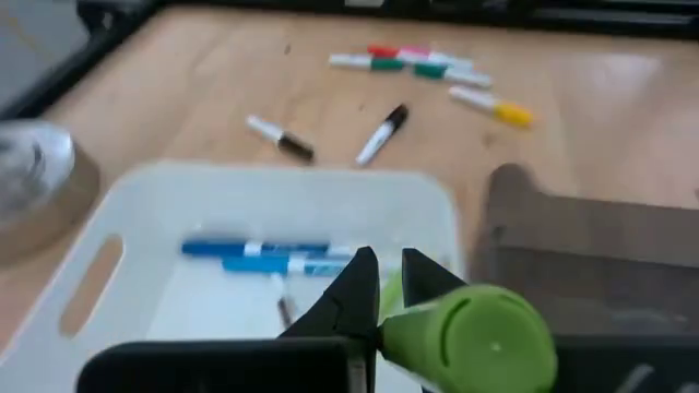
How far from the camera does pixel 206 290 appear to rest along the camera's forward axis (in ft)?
0.795

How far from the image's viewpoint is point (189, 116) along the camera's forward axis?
0.368 m

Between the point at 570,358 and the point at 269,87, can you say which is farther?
the point at 269,87

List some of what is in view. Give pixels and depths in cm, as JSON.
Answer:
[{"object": "green marker", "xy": [470, 334], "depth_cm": 4.7}]

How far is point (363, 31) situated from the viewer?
461mm

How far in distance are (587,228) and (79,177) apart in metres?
0.408

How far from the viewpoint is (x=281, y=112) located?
1.201 ft

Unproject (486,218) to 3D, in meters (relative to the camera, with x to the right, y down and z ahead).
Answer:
(0.106, 0.015, 0.278)

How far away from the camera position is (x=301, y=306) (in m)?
0.235

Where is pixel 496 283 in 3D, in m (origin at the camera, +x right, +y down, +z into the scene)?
(0.100, 0.058, 0.244)

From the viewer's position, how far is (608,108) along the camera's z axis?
35.4 centimetres

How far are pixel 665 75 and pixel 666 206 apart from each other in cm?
20.1

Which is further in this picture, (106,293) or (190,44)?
(190,44)

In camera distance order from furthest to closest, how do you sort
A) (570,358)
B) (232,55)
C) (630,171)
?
1. (232,55)
2. (630,171)
3. (570,358)

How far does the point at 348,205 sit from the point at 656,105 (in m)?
0.352

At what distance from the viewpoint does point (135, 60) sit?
439mm

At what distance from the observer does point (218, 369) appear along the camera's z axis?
0.036 metres

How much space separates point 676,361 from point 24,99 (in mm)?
515
